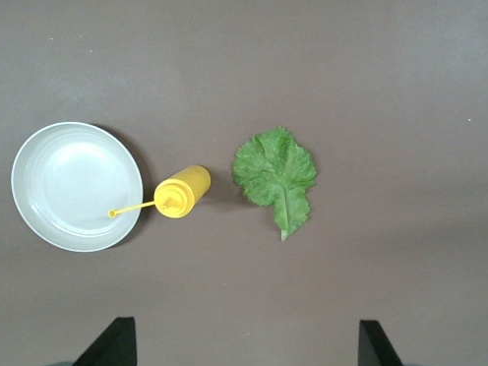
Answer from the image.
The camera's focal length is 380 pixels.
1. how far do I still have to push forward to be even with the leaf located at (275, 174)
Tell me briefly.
41.1 cm in the pointing direction.
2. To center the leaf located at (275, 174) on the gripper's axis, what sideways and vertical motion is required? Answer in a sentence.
It's 1.5 cm right and 3.6 cm up.
